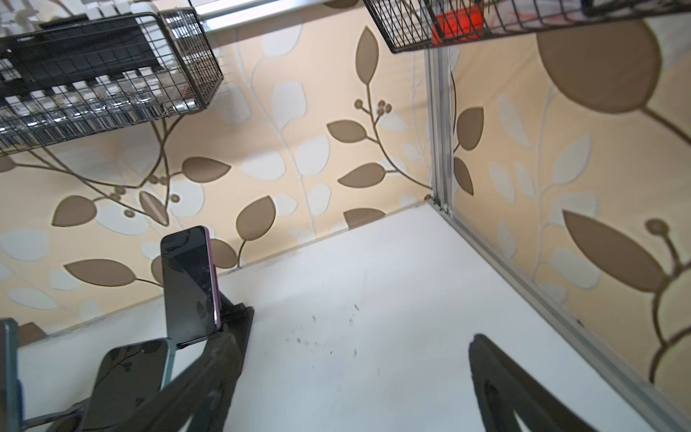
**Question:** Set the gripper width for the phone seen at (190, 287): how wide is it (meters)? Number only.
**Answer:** 0.078

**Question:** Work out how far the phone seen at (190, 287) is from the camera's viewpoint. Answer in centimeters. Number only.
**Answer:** 34.2

